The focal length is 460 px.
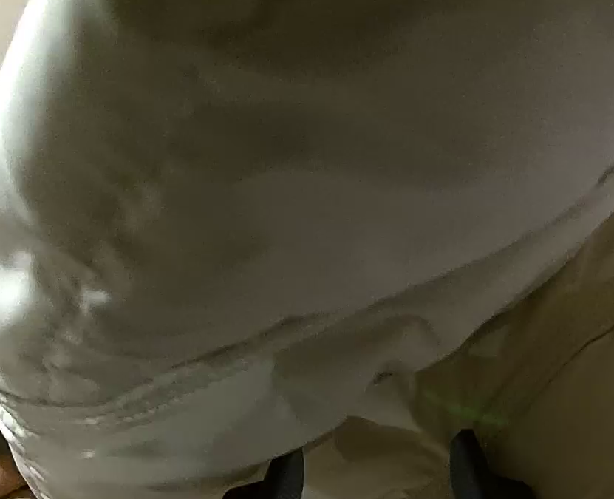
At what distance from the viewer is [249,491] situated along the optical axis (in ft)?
0.28

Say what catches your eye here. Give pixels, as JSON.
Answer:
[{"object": "jacket", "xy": [320, 148]}]

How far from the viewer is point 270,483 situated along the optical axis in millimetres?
87

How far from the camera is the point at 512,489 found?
0.250 feet

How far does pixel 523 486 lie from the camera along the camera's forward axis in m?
0.08
